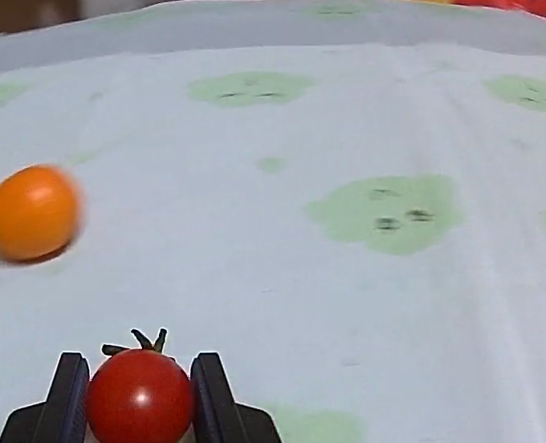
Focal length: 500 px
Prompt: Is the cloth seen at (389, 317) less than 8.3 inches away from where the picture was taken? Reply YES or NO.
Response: YES

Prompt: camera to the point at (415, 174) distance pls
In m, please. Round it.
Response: 0.22

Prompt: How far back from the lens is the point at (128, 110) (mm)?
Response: 262

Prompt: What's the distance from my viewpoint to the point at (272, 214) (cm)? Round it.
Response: 20

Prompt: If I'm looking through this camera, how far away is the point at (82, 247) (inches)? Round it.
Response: 7

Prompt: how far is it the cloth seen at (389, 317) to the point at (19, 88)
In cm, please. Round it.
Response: 28

